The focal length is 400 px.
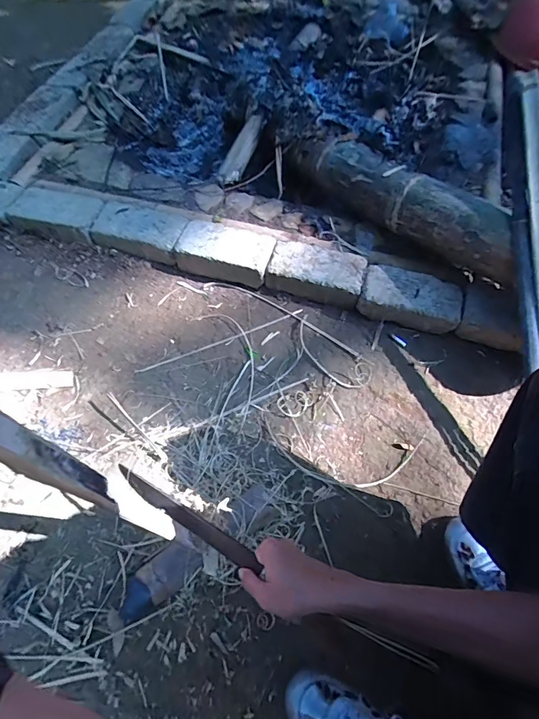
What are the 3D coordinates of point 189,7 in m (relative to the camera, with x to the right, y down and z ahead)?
(-0.294, -1.297, 1.459)

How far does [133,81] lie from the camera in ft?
4.034

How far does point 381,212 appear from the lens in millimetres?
872

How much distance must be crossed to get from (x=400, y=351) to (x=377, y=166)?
0.401m

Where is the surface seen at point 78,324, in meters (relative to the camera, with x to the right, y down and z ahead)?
(-0.415, -0.077, 0.862)

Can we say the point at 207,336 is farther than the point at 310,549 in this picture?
Yes

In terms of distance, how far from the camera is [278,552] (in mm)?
454

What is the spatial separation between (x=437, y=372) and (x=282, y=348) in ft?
1.055

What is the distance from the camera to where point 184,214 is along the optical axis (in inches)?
37.43

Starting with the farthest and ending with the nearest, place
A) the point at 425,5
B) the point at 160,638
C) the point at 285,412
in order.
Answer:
the point at 425,5 → the point at 285,412 → the point at 160,638

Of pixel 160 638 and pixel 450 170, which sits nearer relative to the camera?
pixel 160 638

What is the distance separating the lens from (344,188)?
91.6 centimetres

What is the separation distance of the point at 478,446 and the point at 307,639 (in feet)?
1.474

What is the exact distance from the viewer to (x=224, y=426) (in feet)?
2.431

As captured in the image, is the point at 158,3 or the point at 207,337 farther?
the point at 158,3

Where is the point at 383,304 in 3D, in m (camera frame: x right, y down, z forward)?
(0.236, -0.114, 0.820)

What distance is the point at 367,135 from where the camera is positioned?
1144mm

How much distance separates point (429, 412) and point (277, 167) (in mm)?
693

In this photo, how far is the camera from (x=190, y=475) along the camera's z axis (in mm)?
685

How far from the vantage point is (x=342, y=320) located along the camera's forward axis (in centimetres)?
87.8

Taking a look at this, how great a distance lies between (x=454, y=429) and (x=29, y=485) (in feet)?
2.556

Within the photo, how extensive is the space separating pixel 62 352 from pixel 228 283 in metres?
0.382

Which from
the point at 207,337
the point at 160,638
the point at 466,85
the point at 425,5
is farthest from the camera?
the point at 425,5
